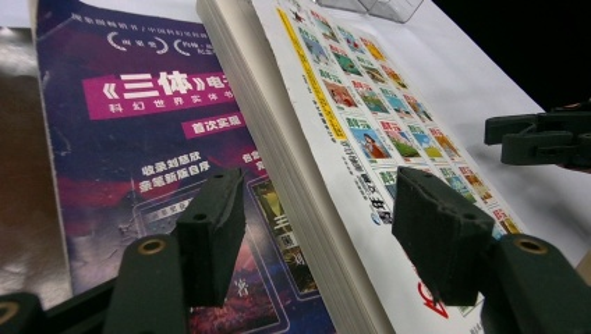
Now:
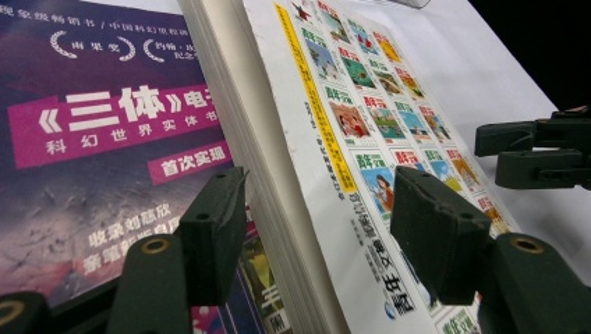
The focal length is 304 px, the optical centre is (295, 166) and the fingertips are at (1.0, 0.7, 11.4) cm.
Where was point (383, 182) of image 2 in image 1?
[369, 139]
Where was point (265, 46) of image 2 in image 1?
[270, 32]
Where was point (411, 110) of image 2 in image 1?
[395, 96]
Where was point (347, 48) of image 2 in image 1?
[337, 46]
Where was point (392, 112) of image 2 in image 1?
[377, 94]
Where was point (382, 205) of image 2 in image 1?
[368, 153]
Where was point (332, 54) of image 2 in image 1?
[324, 48]
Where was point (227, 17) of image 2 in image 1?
[238, 19]
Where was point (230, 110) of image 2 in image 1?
[244, 85]
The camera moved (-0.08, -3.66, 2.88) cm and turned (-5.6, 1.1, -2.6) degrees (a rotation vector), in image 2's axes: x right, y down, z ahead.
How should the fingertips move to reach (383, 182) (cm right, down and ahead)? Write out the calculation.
In image 1: (369, 139)
Lens distortion: small
With the camera's turn undone = (369, 139) rotated by (5.6, -1.1, 2.6) degrees = (366, 112)
Disparity in y = 112 - 182 = -70 px
Pixels from centre = 112 - 166 = -54 px
Depth = (focal length · move down - pixels from centre · move ahead) / disparity = (304 · (-3.66) - (-54) · 2.88) / (-70) = (-1112.64 - (-155.52)) / (-70) = -957.12 / (-70) = 13.7 cm
Right of the camera = (x - centre x) · depth / focal length = (383 - 295) · 13.7 / 304 = 4.0 cm
Down from the camera = (y - centre y) · depth / focal length = (182 - 166) · 13.7 / 304 = 0.7 cm
From the fingertips = (right, down, depth) - fingertips = (4.0, 0.7, 13.7) - (1.0, 0.7, 11.4) = (3.0, 0.0, 2.3) cm
Between the fingers? no
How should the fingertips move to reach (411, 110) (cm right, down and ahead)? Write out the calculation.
In image 1: (395, 96)
Lens distortion: small
With the camera's turn undone = (395, 96) rotated by (5.6, -1.1, 2.6) degrees = (395, 69)
Disparity in y = 69 - 110 = -41 px
Pixels from centre = 69 - 166 = -97 px
Depth = (focal length · move down - pixels from centre · move ahead) / disparity = (304 · (-3.66) - (-97) · 2.88) / (-41) = (-1112.64 - (-279.36)) / (-41) = -833.28 / (-41) = 20.3 cm
Right of the camera = (x - centre x) · depth / focal length = (411 - 295) · 20.3 / 304 = 7.7 cm
Down from the camera = (y - centre y) · depth / focal length = (110 - 166) · 20.3 / 304 = -3.7 cm
From the fingertips = (right, down, depth) - fingertips = (7.7, -3.7, 20.3) - (1.0, 0.7, 11.4) = (6.7, -4.4, 8.9) cm
Between the fingers? no
